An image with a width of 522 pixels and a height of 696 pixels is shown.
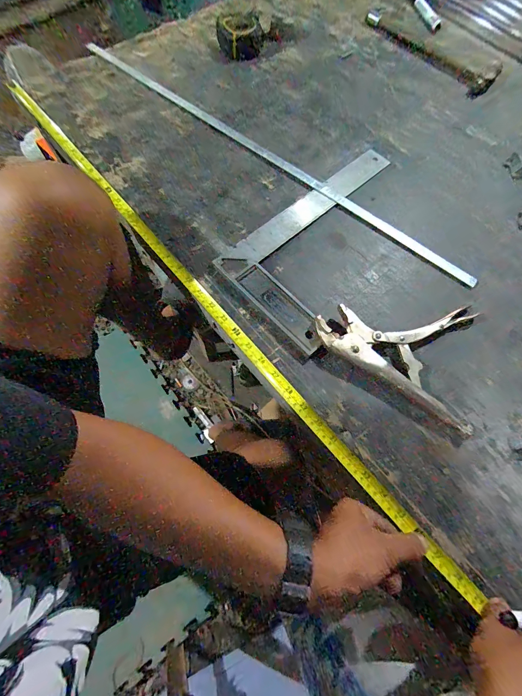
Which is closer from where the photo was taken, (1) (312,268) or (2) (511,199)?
(1) (312,268)

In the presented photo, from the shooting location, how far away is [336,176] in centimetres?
49.6

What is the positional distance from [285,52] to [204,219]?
402 mm

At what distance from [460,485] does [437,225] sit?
372 millimetres

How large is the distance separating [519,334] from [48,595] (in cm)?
61.2

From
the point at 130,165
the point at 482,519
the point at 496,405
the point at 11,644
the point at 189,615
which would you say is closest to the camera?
the point at 11,644

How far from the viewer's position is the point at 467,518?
32.6 cm

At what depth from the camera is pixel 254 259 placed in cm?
42.4

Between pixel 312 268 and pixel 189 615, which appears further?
pixel 189 615

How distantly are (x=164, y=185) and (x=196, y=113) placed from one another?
0.17m

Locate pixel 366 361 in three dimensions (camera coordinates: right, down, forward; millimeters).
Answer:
(126, 17, 368)

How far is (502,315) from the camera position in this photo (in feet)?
1.36

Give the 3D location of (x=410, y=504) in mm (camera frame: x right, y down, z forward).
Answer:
(162, 171, 327)

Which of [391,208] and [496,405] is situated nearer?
[496,405]

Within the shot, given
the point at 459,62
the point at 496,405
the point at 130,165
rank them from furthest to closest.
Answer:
1. the point at 459,62
2. the point at 130,165
3. the point at 496,405

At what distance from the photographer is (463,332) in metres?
0.41

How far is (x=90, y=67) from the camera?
52.3 centimetres

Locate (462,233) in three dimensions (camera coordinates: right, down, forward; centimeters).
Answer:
(30.5, -17.3, 47.2)

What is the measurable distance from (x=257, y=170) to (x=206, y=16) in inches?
13.86

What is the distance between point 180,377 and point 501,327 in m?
0.99

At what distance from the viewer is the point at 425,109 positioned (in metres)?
0.54

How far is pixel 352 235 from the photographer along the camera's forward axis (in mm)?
453

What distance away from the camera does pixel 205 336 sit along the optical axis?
36.54 inches
